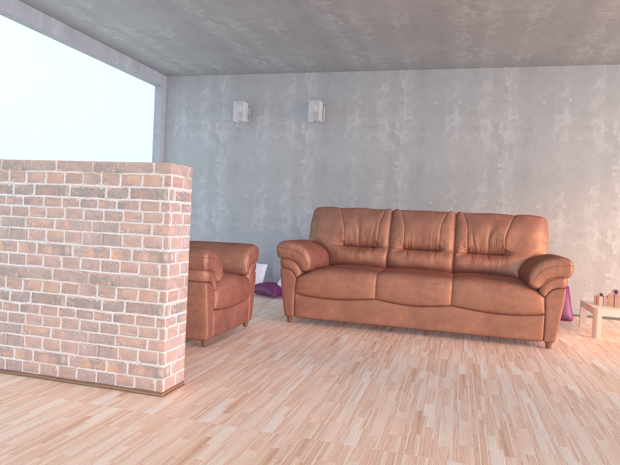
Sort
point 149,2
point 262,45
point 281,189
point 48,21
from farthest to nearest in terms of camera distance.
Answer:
point 281,189, point 262,45, point 48,21, point 149,2

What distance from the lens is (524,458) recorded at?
196 centimetres

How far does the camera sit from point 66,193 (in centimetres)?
255

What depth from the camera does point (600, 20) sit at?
414 centimetres

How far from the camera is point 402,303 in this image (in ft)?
13.2

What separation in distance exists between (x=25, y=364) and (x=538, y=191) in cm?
473

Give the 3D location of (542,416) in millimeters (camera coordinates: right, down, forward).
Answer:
(1047, 826, 2414)

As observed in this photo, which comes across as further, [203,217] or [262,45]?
[203,217]

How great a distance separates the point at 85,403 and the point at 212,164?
4319 millimetres

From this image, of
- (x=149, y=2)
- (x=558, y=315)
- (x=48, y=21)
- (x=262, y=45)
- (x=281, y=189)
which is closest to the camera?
(x=558, y=315)

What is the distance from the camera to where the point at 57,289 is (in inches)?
101

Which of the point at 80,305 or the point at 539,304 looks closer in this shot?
the point at 80,305

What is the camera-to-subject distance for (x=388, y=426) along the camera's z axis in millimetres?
2204

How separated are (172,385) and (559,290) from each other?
271 cm

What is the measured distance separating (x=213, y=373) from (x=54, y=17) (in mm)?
3612

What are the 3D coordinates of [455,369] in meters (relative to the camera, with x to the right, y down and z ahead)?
(0.85, 0.80, 3.13)

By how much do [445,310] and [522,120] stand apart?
253 centimetres

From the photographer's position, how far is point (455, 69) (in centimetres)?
559

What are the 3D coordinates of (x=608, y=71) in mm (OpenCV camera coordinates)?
(2895, -1561, 5213)

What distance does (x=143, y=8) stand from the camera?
434 cm

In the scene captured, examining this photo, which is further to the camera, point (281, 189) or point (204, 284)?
point (281, 189)

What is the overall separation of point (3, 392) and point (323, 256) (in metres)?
2.75

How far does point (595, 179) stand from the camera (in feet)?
17.2
